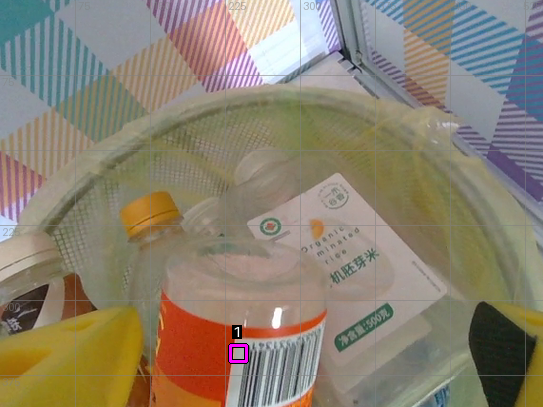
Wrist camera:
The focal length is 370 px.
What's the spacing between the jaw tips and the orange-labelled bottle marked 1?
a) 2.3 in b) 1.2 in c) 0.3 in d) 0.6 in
b) 1.2 in
